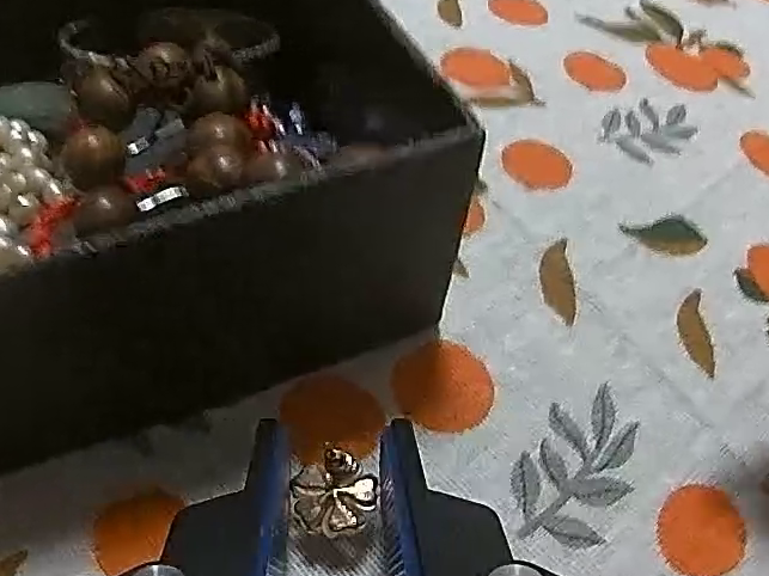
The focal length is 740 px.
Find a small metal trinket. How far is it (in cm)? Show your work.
Location: (334, 495)
Endpoints: (303, 529), (362, 466)
Span in the image = √((362 − 303)² + (529 − 466)²) = 86 px
True span ≈ 1.6 cm
Depth = focal length × true span / span in the image = 740 × 1.6 / 86 = 13.8 cm
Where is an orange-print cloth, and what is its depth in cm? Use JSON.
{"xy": [726, 155], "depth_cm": 20.0}
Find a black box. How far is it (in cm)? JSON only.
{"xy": [201, 306], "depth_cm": 11.7}
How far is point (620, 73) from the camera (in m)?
0.22
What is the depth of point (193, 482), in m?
0.14
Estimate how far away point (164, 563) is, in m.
0.09
